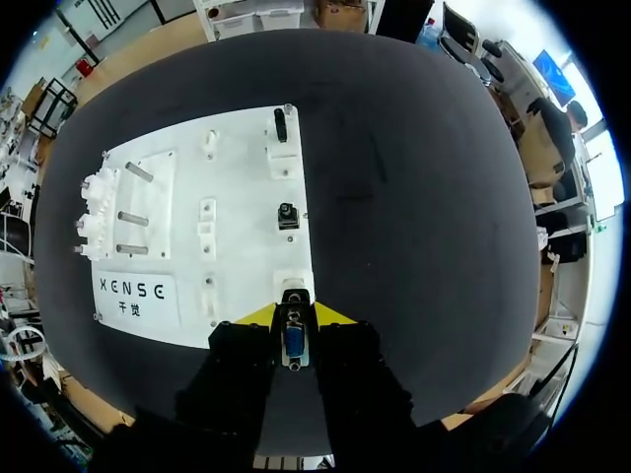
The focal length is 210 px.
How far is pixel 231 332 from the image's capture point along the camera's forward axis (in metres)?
0.077

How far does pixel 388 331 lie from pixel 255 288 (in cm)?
14.0

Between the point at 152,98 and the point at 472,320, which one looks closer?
the point at 472,320

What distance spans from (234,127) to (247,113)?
0.076 feet

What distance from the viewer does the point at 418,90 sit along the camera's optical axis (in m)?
0.228

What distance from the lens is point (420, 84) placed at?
230 millimetres

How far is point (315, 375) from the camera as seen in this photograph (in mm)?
174

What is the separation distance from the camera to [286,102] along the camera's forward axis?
0.214m

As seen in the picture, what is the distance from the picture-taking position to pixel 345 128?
0.211m

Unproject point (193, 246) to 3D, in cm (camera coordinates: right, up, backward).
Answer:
(-10.5, -1.6, -18.0)

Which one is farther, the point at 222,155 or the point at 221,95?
the point at 221,95

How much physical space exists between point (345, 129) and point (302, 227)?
0.122 metres

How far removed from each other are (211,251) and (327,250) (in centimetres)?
10.8

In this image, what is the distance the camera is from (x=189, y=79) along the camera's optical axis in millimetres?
219

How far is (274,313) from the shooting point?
0.317 feet

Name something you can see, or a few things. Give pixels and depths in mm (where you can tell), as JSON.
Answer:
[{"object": "socket", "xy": [293, 286]}, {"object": "multi-pin plug", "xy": [293, 345], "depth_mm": 93}]

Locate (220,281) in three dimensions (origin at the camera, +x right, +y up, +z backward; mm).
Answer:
(-76, -47, -177)
